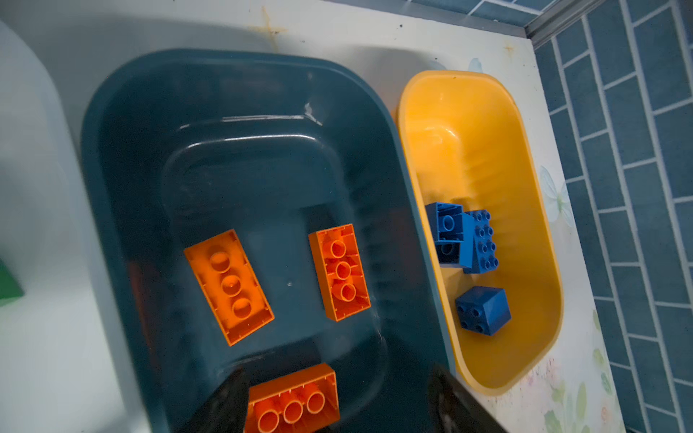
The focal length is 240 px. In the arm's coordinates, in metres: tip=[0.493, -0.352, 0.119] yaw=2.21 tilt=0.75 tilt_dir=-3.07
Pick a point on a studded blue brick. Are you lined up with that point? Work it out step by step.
Studded blue brick: at (484, 262)
Spot straight below the gripper: (275, 328)
Gap right in the picture ≈ 0.207 m
Gap up in the picture ≈ 0.048 m
Picture right, in the arm's axes = (cos(yaw), sin(yaw)) = (cos(2.21), sin(2.21)) = (-0.597, 0.803)
Picture up, in the arm's axes = (-sin(yaw), cos(yaw)) = (-0.803, -0.597)
Move = gap right × picture right + gap up × picture up = 0.207 × (-0.597, 0.803) + 0.048 × (-0.803, -0.597) = (-0.162, 0.138) m
New position = tip + move = (0.493, -0.352) + (-0.162, 0.138) = (0.331, -0.214) m
Distance to move = √((-0.162)² + 0.138²) = 0.213 m
Lined up (within 0.02 m)? 0.213 ≥ 0.02, so no
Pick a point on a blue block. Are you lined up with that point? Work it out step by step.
Blue block: at (482, 304)
Spot straight below the gripper: (275, 328)
Gap right in the picture ≈ 0.192 m
Gap up in the picture ≈ 0.010 m
Picture right, in the arm's axes = (cos(yaw), sin(yaw)) = (cos(2.21), sin(2.21)) = (-0.597, 0.803)
Picture up, in the arm's axes = (-sin(yaw), cos(yaw)) = (-0.803, -0.597)
Move = gap right × picture right + gap up × picture up = 0.192 × (-0.597, 0.803) + 0.010 × (-0.803, -0.597) = (-0.123, 0.148) m
New position = tip + move = (0.493, -0.352) + (-0.123, 0.148) = (0.370, -0.204) m
Distance to move = √((-0.123)² + 0.148²) = 0.192 m
Lined up (within 0.02 m)? 0.192 ≥ 0.02, so no
